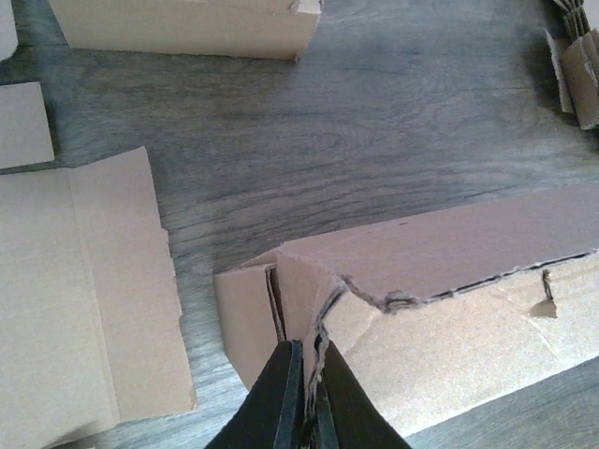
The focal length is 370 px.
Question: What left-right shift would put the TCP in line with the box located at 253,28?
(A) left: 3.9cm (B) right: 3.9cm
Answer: A

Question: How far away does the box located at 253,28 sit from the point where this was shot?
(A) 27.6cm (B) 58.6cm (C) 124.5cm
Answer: A

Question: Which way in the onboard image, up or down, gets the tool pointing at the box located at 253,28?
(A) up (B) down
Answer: A

